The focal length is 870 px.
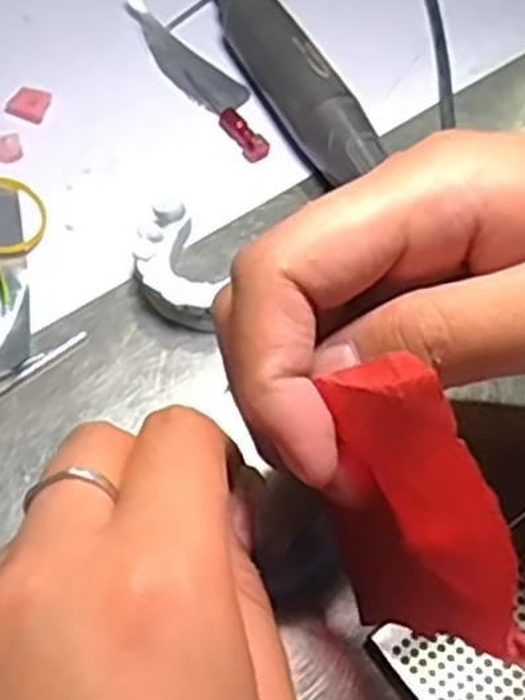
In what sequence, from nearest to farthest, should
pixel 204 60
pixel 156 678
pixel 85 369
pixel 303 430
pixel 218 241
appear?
pixel 156 678 → pixel 303 430 → pixel 85 369 → pixel 218 241 → pixel 204 60

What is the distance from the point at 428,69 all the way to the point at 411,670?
256 millimetres

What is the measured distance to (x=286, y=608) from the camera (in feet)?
0.840

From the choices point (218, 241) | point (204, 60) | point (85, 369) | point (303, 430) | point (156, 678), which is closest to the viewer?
point (156, 678)

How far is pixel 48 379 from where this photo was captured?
29.2 cm

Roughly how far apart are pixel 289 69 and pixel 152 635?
25.7 cm

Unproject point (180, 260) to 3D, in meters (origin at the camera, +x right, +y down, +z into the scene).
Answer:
(-0.031, -0.034, 0.326)

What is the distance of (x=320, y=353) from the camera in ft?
0.669

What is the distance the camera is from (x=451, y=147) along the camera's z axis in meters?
0.199

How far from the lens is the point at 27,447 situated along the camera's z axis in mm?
278

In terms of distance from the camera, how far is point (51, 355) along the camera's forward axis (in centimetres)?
29.7

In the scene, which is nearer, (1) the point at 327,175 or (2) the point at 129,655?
(2) the point at 129,655

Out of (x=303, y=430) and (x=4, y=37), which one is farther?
(x=4, y=37)

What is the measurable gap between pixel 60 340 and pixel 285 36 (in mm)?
156

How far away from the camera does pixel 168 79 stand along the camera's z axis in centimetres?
37.5

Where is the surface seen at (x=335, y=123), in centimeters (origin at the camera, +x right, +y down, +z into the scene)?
(2.7, -8.6, 33.5)

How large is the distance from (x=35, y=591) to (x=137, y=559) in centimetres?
2.0

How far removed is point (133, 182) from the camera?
0.341 metres

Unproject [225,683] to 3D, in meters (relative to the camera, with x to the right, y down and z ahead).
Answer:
(-0.007, 0.060, 0.153)

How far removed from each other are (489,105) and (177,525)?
27.1cm

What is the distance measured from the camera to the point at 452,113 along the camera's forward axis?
1.217ft

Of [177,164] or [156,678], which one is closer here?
[156,678]

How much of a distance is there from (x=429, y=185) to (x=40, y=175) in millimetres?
199
